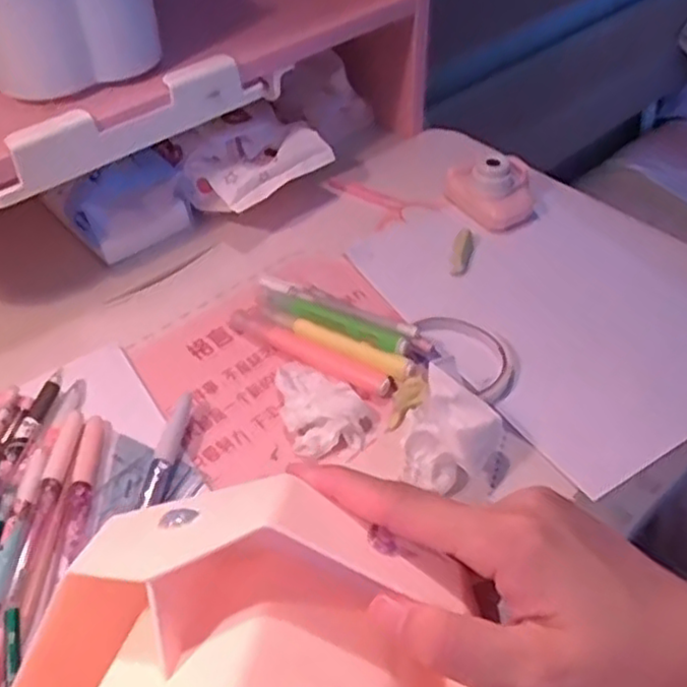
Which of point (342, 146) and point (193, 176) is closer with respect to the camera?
point (193, 176)

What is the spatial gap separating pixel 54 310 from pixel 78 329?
0.033 meters

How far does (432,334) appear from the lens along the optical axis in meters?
0.529

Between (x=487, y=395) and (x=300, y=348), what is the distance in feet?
0.452

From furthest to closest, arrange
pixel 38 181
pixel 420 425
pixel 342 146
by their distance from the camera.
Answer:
1. pixel 342 146
2. pixel 38 181
3. pixel 420 425

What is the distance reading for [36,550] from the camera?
40.6 cm

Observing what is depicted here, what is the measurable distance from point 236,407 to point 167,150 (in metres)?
0.266

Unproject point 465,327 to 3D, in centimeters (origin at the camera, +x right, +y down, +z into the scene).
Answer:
(9.1, -1.2, 52.6)

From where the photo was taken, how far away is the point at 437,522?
23.9 cm

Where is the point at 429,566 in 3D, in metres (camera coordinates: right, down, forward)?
(0.030, 0.078, 0.246)

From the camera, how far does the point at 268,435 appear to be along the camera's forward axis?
1.561ft

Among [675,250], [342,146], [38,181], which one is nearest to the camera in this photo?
[38,181]

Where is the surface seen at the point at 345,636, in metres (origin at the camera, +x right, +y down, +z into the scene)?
(0.001, 0.099, 0.240)

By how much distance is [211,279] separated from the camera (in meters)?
0.588

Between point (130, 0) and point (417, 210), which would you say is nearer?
point (130, 0)

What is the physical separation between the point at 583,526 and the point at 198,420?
303 mm

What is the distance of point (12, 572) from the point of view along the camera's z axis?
395mm

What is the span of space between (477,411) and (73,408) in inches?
10.59

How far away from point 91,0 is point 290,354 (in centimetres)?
27.2

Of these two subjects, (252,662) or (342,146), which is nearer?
(252,662)

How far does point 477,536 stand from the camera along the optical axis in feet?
0.761

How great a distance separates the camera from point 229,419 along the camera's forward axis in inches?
19.18

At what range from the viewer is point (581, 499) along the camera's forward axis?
430 millimetres
